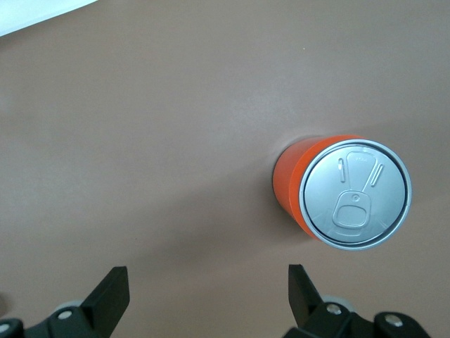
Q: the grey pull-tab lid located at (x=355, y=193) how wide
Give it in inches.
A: Approximately 6.4 inches.
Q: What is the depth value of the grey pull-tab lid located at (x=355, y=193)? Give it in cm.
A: Roughly 39.6 centimetres.
